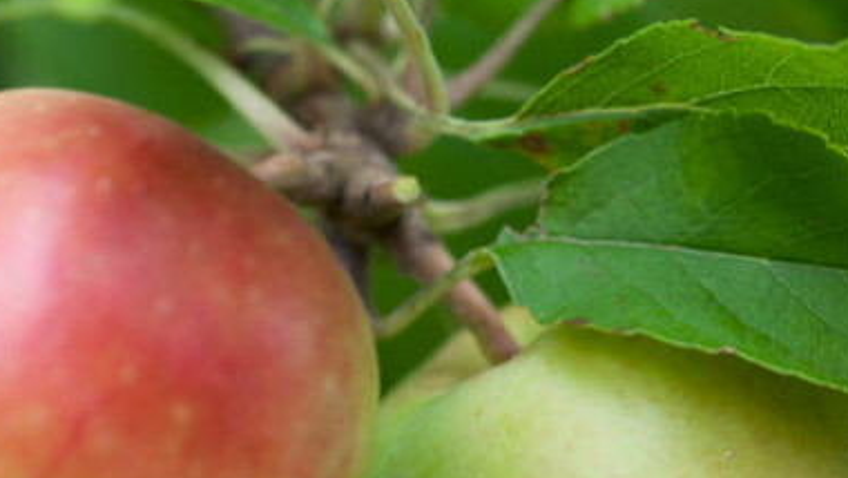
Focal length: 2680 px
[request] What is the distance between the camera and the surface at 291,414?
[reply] 0.268 m
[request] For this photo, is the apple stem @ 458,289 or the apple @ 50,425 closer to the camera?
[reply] the apple
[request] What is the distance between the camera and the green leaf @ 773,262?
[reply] 0.293 m
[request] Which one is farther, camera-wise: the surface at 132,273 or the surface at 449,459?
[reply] the surface at 449,459
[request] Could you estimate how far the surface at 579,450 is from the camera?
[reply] 0.297 m
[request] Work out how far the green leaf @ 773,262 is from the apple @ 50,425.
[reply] 0.085 m
